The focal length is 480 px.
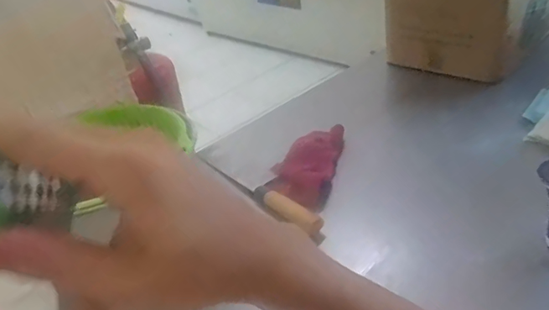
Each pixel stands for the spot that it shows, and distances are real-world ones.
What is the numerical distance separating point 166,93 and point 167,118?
22.7 cm

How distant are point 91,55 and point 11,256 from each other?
1.869 ft

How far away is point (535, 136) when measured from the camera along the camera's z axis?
759mm

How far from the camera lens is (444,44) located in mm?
1012

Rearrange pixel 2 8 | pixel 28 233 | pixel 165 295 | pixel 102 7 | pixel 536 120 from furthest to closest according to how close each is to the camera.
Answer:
1. pixel 536 120
2. pixel 102 7
3. pixel 2 8
4. pixel 165 295
5. pixel 28 233

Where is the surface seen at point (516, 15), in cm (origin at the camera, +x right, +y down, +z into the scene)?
(52.1, -29.9, 100.3)

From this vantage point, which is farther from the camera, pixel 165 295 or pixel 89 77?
pixel 89 77

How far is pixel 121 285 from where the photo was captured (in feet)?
0.67

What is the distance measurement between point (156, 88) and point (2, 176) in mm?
681

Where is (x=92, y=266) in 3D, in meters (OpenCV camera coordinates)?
(-0.074, 0.046, 0.200)

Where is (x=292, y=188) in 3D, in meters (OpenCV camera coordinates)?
(0.027, 0.051, 0.720)

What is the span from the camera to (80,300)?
20.0 cm

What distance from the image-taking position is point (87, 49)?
70.2 cm

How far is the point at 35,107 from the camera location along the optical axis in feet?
2.22

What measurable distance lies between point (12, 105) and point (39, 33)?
0.10 m

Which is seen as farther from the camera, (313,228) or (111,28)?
(111,28)

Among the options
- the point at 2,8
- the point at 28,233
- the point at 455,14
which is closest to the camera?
the point at 28,233

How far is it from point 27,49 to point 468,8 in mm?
769

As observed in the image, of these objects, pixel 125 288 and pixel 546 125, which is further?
pixel 546 125

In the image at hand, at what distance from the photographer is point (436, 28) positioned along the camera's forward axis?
1.00m

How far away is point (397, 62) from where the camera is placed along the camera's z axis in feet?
3.65

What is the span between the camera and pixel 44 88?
2.233 ft

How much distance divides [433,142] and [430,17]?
321mm
